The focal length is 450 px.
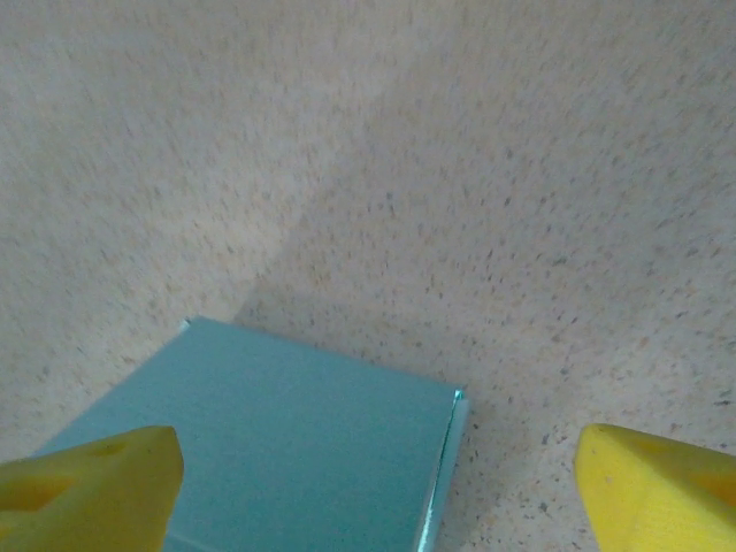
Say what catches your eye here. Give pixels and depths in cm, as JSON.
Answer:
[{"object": "box", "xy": [288, 449], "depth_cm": 17.4}]

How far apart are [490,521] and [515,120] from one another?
0.232 m

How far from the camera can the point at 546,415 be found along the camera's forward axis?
23.2 centimetres

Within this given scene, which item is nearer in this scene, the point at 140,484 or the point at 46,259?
the point at 140,484

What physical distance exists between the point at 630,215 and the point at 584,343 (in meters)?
0.079

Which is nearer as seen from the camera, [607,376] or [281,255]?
[607,376]

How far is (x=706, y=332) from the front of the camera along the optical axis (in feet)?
0.750

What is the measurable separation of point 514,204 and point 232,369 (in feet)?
0.601

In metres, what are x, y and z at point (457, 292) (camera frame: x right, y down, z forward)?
(0.050, 0.007, 0.260)

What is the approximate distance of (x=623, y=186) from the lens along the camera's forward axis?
0.258 m

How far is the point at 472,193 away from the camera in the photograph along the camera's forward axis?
275 millimetres

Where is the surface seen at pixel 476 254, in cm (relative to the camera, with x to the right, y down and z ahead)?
(6.3, -1.5, 26.4)

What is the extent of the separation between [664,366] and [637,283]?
0.045 metres

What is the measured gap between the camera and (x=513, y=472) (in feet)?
0.747

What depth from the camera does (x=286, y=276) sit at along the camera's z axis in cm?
28.3

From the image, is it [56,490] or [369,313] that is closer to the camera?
[56,490]

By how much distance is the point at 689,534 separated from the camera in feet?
0.203

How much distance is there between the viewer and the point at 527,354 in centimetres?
24.3
